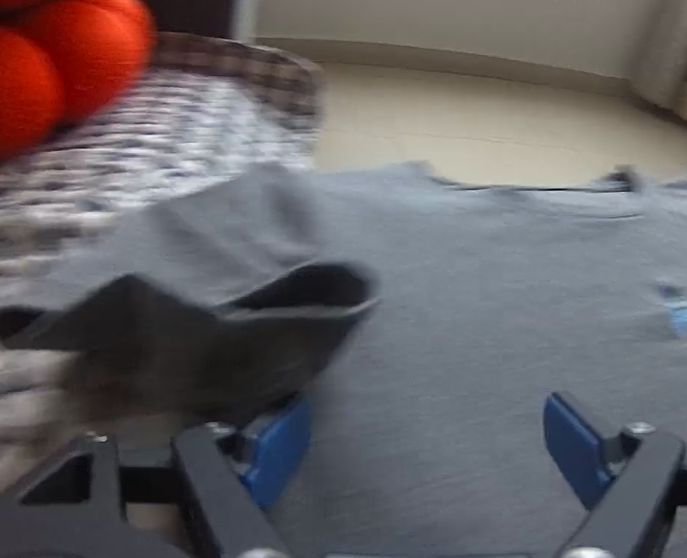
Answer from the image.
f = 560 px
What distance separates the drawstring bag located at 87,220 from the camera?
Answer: not in the image
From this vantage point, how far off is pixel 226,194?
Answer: 28.4 centimeters
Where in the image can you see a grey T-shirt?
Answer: 506,283
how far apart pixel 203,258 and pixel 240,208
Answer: 4.6 centimeters
